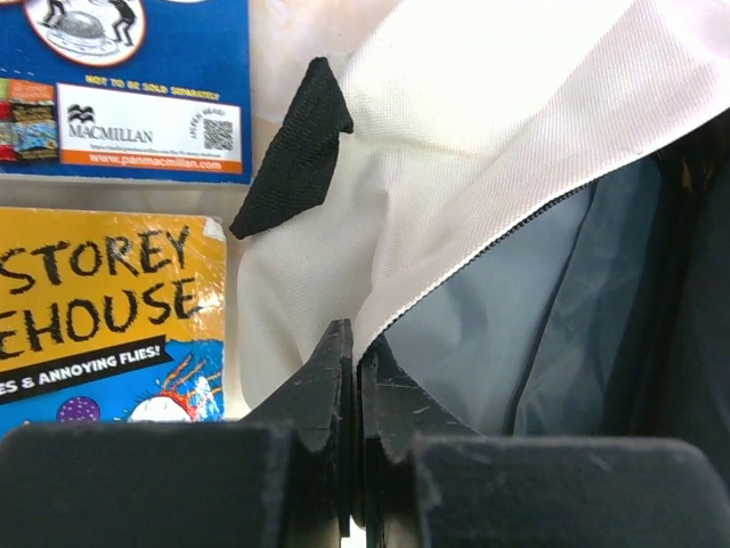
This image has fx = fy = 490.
Looking from the bag at (631,268) in the image, is the fabric at (507,105) up or down?
Answer:
Up.
Looking at the picture, is the bag at (631,268) to the right or to the left of the fingertips?
Answer:
Right.
in the photo, which way should the gripper shift sideways to get in line with the fabric at (507,105)?
Answer:
Right.
After the gripper moves 3.1 inches in its pointing direction, are the fingertips beyond the point level with the bag at (631,268)? Write 1 for yes and 0 for no.
Answer:
0
